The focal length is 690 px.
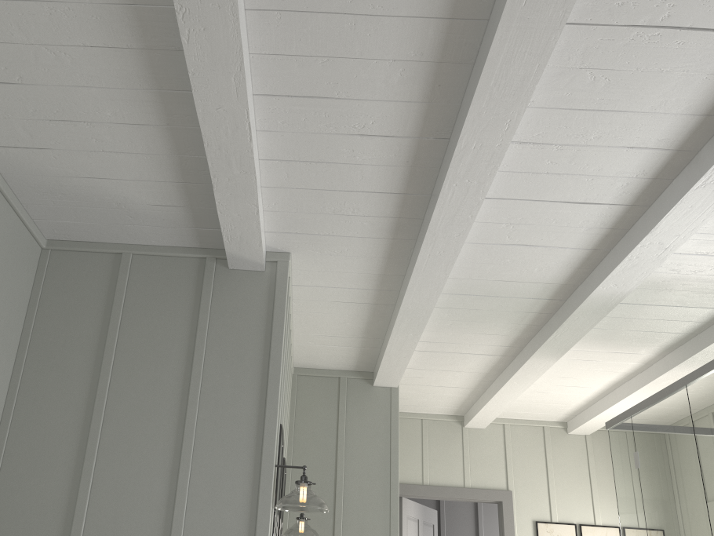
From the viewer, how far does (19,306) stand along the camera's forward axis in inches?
116

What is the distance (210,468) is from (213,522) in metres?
0.21

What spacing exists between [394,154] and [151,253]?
1.33 meters

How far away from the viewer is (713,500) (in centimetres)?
309

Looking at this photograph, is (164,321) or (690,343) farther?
(690,343)

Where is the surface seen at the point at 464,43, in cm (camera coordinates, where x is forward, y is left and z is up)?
(206, -31, 65)

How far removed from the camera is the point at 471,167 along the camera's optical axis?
245 centimetres

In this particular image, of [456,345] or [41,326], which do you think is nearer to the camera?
[41,326]

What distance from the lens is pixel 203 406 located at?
9.59 feet

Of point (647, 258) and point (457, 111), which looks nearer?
point (457, 111)

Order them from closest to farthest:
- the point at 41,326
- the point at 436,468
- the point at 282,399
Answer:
the point at 41,326 → the point at 282,399 → the point at 436,468

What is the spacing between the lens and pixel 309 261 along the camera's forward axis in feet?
11.0

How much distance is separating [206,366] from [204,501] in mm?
575

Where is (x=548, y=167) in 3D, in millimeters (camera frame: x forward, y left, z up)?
(2614, -694, 364)

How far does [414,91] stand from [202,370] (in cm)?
152

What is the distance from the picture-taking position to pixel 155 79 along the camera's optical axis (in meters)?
2.20

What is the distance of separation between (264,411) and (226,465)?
0.28 m

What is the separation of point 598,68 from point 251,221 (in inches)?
54.4

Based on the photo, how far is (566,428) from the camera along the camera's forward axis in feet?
19.3

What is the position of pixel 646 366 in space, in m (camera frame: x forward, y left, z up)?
(4.56, -1.82, -0.62)

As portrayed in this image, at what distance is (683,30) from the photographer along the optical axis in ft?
6.64

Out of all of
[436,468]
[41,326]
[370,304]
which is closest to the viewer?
[41,326]

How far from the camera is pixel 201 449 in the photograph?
9.33ft
